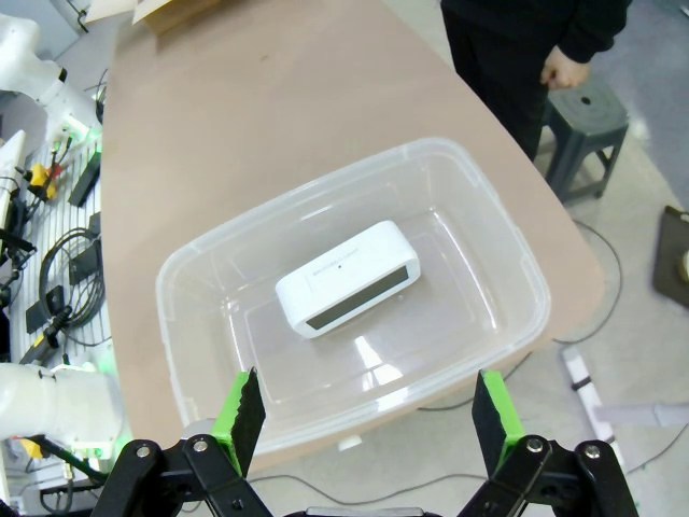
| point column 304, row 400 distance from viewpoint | 0.39 m |
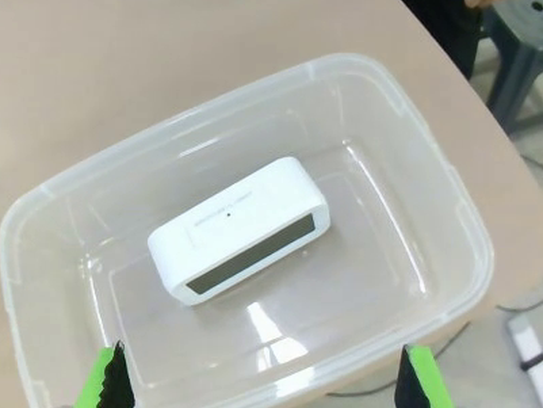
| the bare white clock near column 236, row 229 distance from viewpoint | 0.35 m |
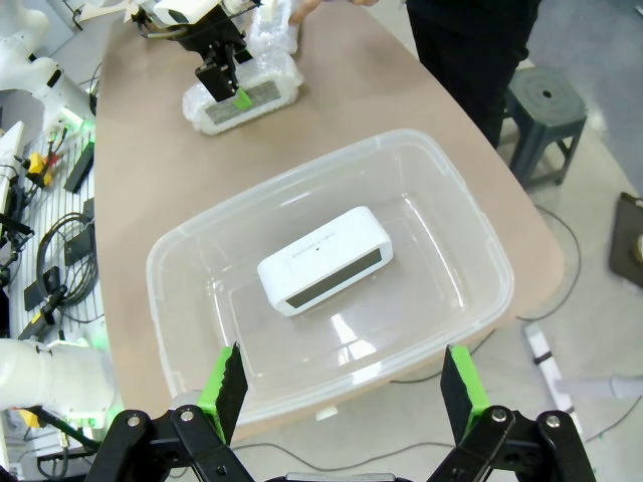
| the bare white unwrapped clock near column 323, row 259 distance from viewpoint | 0.35 m |
